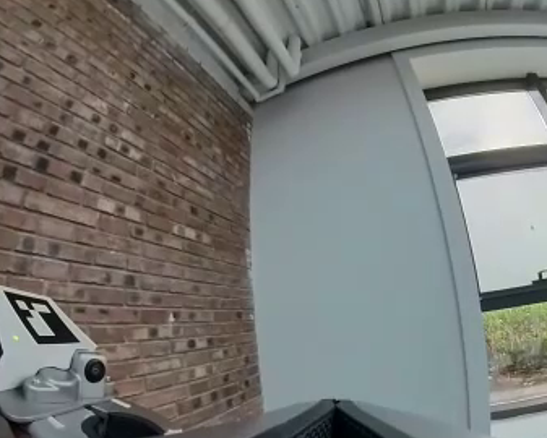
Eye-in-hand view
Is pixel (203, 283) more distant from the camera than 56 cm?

yes

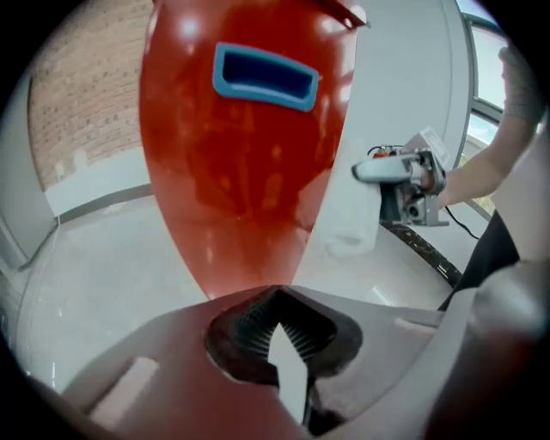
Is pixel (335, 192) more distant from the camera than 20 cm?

no

